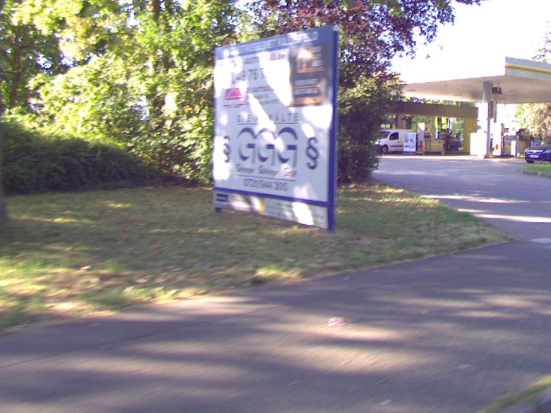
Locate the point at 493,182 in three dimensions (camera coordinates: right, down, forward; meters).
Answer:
(6.73, -0.71, 18.22)

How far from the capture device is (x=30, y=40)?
24933mm

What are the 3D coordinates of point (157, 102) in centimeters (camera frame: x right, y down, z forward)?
(-371, -316, 1863)

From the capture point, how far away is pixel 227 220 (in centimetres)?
1000

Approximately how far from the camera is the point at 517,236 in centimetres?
887

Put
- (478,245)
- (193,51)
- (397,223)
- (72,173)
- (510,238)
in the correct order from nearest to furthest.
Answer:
(478,245)
(510,238)
(397,223)
(72,173)
(193,51)

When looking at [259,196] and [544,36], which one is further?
[544,36]

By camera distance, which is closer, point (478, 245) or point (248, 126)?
point (478, 245)

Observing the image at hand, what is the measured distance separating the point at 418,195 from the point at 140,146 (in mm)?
7475

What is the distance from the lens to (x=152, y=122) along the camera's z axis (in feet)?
57.1

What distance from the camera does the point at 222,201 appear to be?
35.2ft

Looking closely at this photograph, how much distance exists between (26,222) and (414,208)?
6.64 metres

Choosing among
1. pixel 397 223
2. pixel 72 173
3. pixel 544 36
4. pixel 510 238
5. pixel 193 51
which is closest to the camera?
pixel 510 238

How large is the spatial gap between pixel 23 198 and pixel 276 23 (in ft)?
24.9

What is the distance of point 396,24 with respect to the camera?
15.4 m

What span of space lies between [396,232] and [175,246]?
3119 mm

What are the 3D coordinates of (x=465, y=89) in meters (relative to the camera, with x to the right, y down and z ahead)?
(14.66, -8.70, 44.93)

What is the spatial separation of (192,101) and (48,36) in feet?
32.1

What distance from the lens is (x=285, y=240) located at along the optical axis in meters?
8.18

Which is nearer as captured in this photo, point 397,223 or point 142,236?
point 142,236

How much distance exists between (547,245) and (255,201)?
14.9ft

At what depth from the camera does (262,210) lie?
9.89m

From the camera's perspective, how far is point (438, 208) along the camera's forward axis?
11.3 metres
